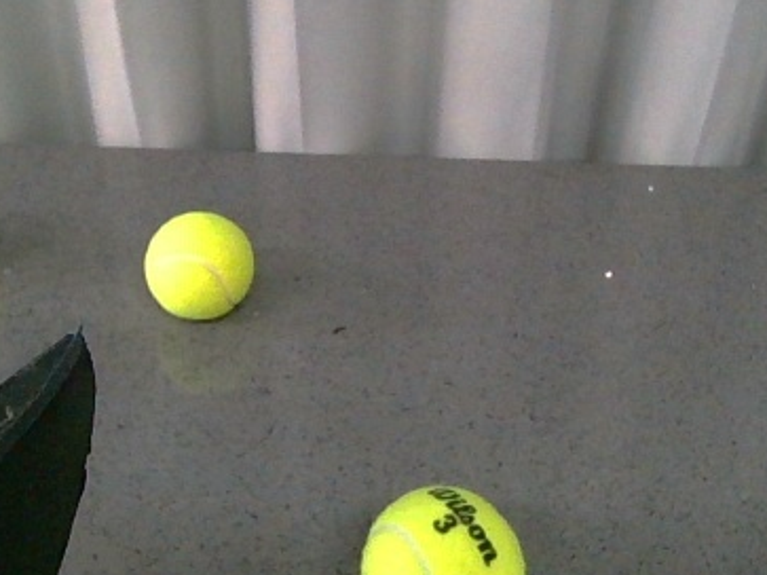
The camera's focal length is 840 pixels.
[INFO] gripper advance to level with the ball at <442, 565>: 5.1 inches
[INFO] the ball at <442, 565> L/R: right
